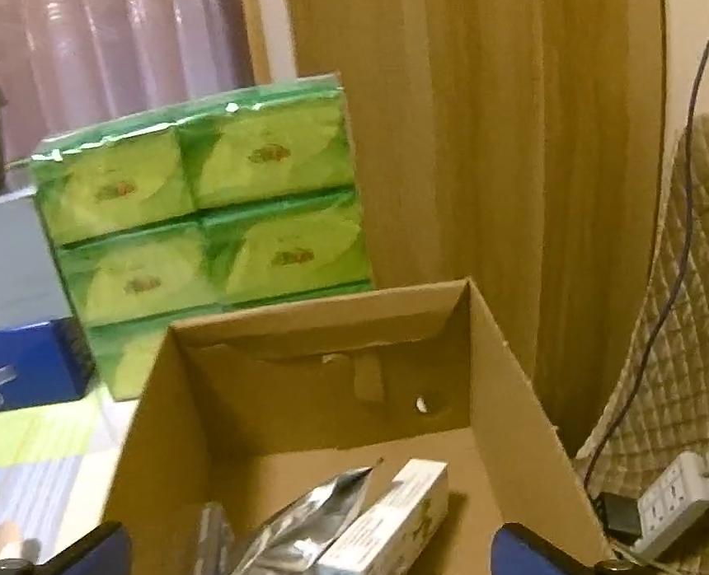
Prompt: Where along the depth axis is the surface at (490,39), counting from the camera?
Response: 69.9 cm

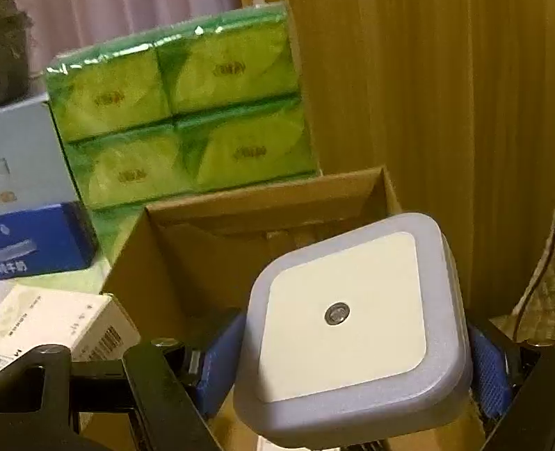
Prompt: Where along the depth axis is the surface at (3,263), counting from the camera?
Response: 62.1 cm

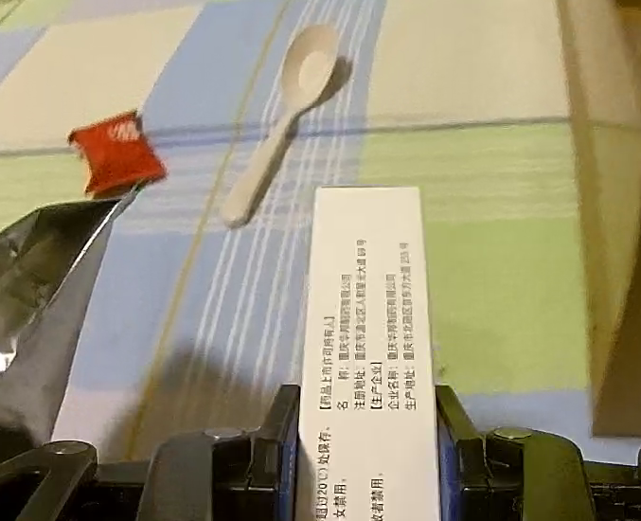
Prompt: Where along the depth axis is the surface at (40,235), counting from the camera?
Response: 17.4 cm

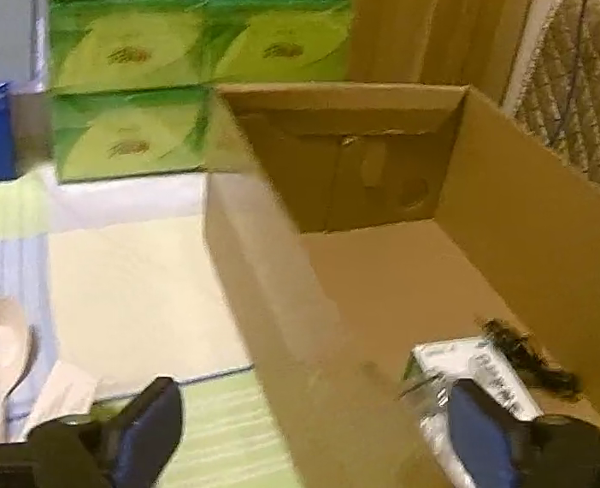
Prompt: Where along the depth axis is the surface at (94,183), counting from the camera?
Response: 54.4 cm

